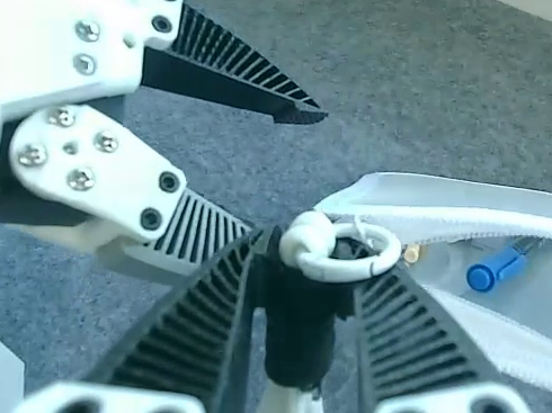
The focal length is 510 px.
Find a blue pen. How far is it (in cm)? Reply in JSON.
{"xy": [497, 268], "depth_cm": 29.3}
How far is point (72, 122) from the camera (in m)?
0.116
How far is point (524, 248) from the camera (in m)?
0.299
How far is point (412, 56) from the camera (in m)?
0.461
